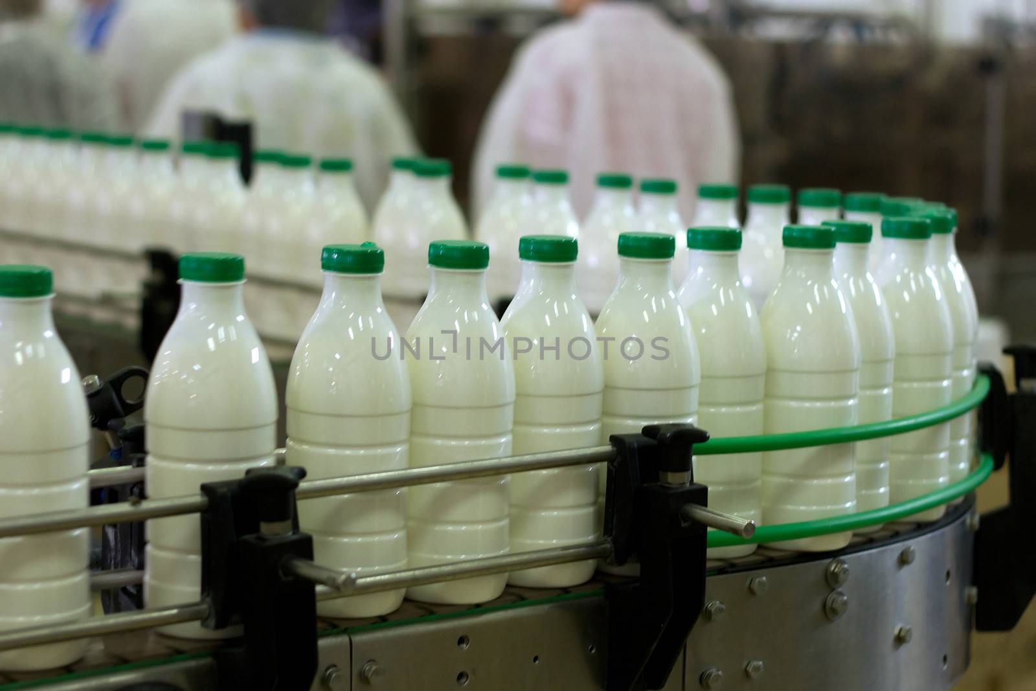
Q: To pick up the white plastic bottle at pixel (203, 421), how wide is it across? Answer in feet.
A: 0.3 ft
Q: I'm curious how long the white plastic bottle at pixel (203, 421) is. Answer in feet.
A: 0.8 ft
